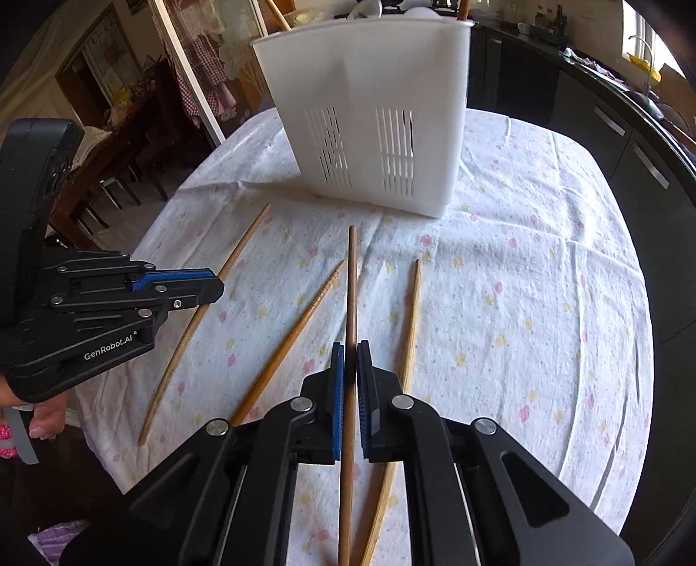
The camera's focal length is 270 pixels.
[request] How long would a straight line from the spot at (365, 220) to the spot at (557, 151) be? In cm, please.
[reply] 29.7 cm
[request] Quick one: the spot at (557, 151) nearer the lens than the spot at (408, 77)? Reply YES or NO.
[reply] NO
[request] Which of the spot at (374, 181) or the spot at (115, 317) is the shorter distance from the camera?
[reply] The spot at (115, 317)
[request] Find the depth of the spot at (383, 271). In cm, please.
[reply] 19.2 cm
